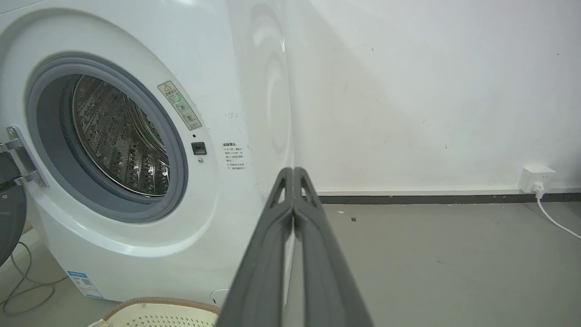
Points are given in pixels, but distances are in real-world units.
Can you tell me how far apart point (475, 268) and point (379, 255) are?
0.272 meters

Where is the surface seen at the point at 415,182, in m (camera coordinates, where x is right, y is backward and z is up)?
(0.500, -0.876, -0.081)

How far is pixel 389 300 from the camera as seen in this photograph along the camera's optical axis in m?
0.588

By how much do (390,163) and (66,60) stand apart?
0.925 m

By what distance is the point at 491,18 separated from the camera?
62.7 centimetres

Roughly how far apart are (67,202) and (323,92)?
0.769m

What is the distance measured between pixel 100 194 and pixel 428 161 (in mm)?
1023

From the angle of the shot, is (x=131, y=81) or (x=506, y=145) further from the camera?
(x=506, y=145)

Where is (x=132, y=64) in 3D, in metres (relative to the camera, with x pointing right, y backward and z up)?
(-0.237, -0.332, 0.147)

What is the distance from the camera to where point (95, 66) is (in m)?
0.341

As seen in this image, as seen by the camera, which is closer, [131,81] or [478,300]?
[131,81]

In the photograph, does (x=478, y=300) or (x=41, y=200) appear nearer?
(x=41, y=200)

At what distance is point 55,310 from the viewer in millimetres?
634

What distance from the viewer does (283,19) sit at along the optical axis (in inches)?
27.01

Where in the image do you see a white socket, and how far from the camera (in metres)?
(537, 179), 0.767 metres

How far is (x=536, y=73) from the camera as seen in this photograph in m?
0.668

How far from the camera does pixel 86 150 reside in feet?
1.744

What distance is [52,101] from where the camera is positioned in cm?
41.3
